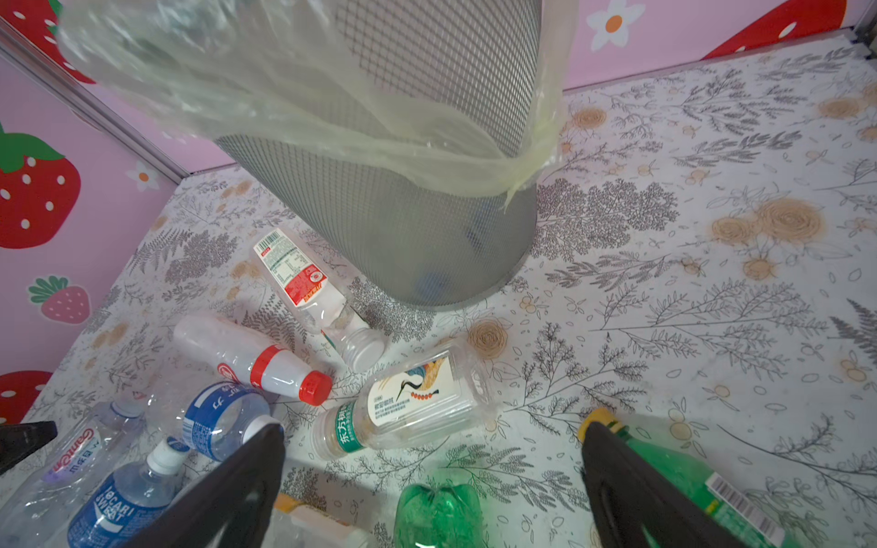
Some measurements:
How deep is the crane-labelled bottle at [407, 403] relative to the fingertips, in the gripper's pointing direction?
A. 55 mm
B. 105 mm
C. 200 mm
B
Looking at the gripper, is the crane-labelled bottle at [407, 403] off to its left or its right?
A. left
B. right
A
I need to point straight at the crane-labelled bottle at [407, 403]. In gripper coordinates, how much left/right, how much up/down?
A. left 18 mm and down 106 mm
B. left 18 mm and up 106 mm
A
